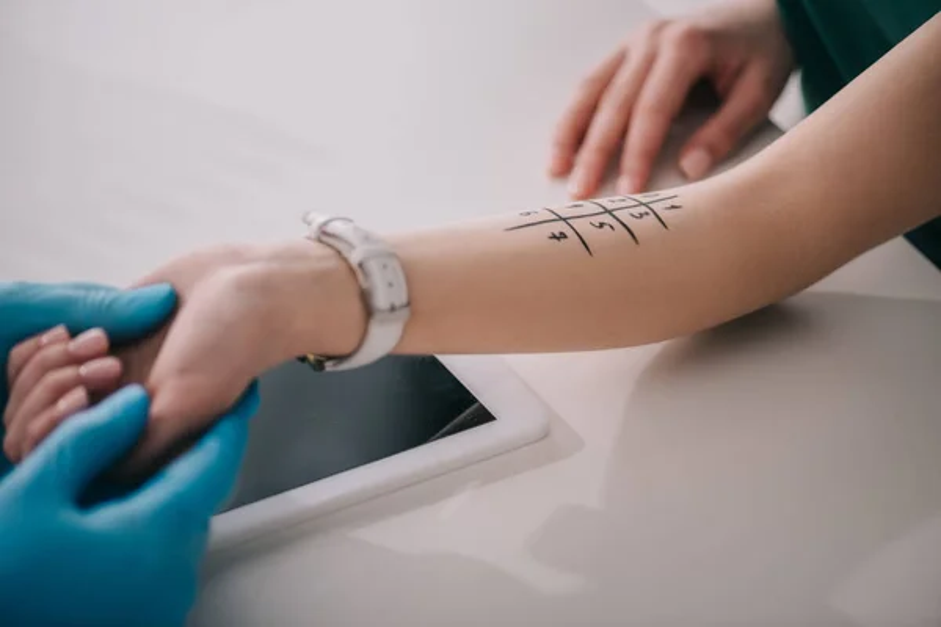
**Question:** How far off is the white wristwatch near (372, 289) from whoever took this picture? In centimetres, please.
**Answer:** Roughly 56.5 cm.

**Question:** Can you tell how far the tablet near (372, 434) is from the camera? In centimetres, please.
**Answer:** Roughly 58.7 cm.

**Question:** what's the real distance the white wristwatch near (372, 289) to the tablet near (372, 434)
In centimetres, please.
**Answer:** Roughly 6.5 cm.

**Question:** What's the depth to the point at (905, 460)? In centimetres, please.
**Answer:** Roughly 58.2 cm.

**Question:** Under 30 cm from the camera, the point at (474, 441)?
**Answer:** No.

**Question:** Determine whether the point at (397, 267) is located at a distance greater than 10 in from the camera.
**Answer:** Yes.

